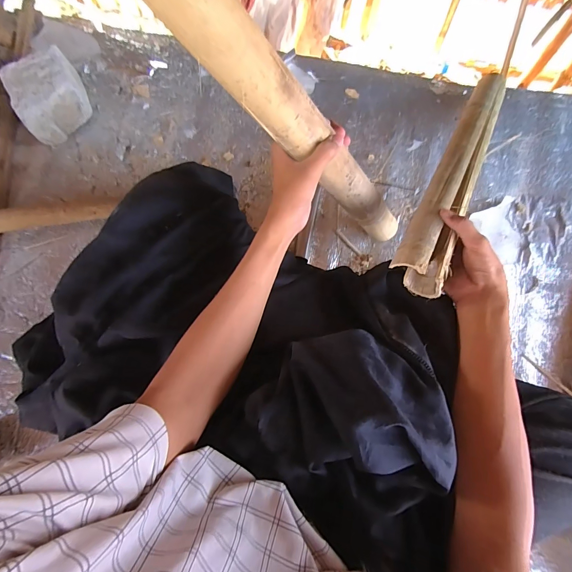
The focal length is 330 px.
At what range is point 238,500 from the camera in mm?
330

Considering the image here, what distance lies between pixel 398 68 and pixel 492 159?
0.939 metres

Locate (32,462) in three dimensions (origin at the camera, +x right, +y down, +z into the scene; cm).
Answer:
(-16.6, 11.6, 21.5)

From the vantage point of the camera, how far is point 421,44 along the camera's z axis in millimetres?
1256

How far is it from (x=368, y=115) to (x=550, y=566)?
2.692 feet

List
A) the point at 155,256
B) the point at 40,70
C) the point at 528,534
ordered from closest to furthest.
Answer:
1. the point at 528,534
2. the point at 155,256
3. the point at 40,70

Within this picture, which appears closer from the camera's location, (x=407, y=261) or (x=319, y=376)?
(x=319, y=376)

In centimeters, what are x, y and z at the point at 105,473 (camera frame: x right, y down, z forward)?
(-13.4, 13.9, 24.2)

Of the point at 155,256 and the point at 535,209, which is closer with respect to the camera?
the point at 155,256

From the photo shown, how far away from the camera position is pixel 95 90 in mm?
689

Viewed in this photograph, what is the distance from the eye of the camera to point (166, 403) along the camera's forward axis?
13.63 inches

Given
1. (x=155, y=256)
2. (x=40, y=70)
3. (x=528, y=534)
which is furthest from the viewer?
(x=40, y=70)

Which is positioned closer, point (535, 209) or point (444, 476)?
point (444, 476)

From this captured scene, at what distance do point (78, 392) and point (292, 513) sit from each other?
0.280 metres

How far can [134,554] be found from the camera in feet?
0.760

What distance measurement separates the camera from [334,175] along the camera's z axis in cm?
43.6

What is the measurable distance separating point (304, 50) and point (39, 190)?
103.2 centimetres

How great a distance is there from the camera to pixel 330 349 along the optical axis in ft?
1.259

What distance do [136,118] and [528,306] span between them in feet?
2.724

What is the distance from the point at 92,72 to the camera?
2.276ft

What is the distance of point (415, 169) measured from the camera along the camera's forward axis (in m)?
0.651

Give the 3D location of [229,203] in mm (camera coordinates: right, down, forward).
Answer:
(-91, -131, 527)

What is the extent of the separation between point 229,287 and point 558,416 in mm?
436
